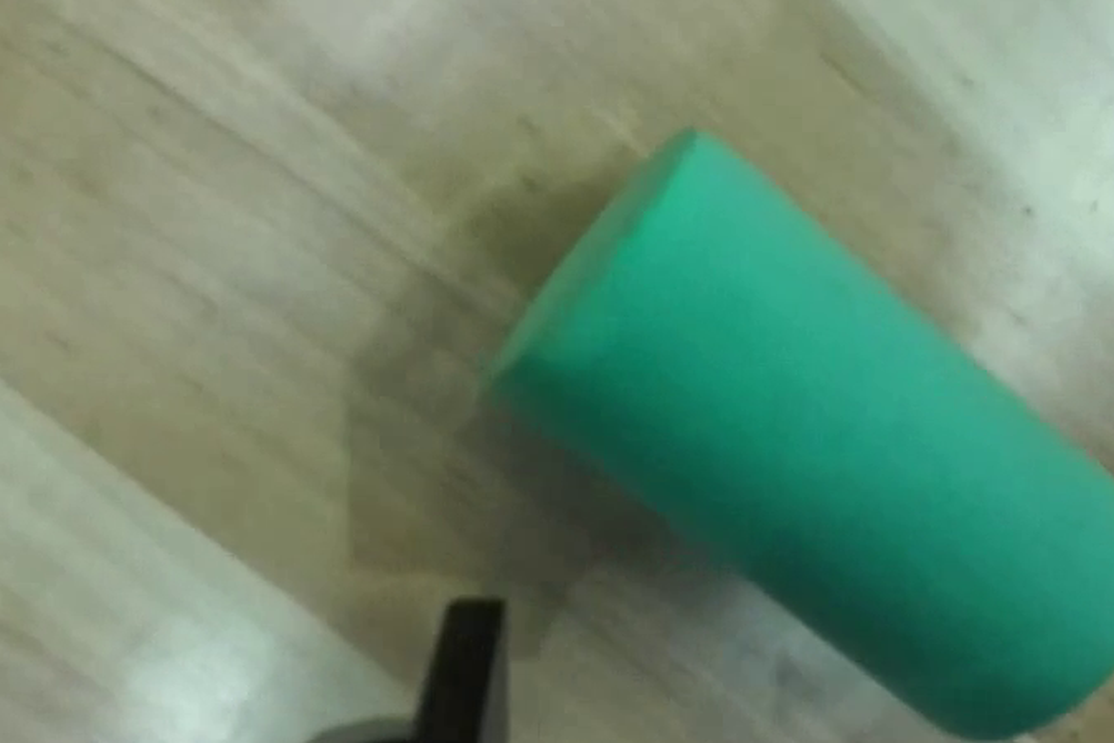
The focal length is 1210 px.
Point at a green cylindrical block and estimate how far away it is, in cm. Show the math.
Position in the image: (730, 369)
Edges: (752, 579), (940, 334)
Apparent size = sqrt((940 - 752)^2 + (579 - 334)^2) = 309 px
Actual size ≈ 3.5 cm
Depth = focal length * actual size / apparent size = 1210 * 3.5 / 309 = 13.7 cm
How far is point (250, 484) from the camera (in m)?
0.162
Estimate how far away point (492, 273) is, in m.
0.157
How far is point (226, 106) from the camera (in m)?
0.149
